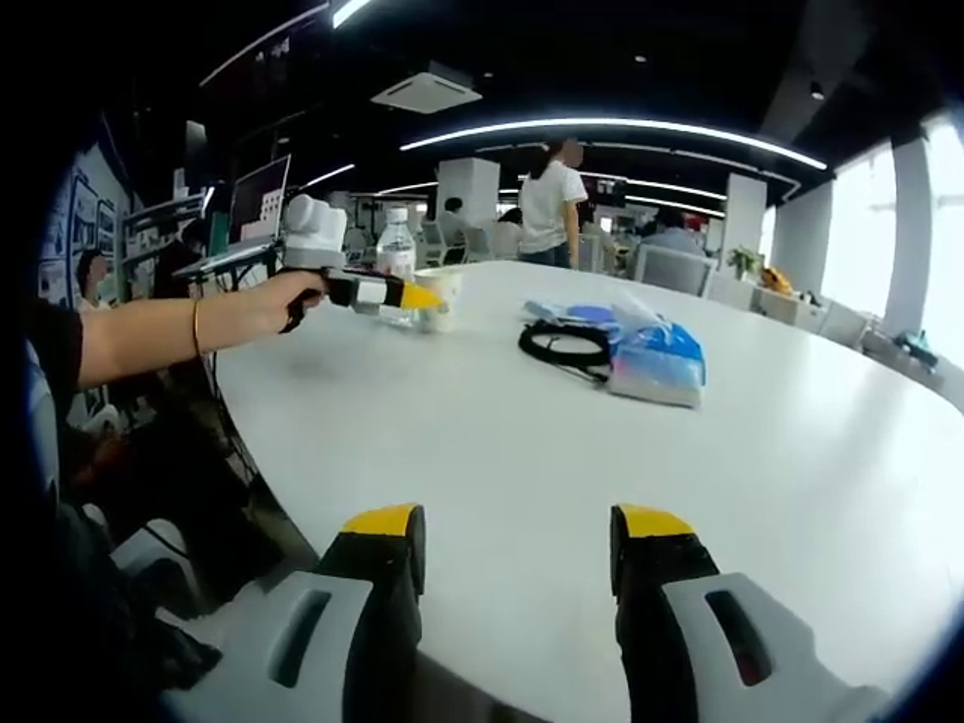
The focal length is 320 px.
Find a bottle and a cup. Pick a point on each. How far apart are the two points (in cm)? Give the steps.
Bottle: pixel (396, 244), depth ≈ 43.5 cm
Cup: pixel (443, 279), depth ≈ 42.1 cm
Gap across the image ≈ 10.1 cm
Depth gap = 43.5 - 42.1 = 1.4 cm
Total distance = √(gap across the image² + depth gap²) = √(10.1² + 1.4²) = 10.2 cm
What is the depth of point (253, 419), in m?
0.229
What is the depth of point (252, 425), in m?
0.221
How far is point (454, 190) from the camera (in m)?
4.783
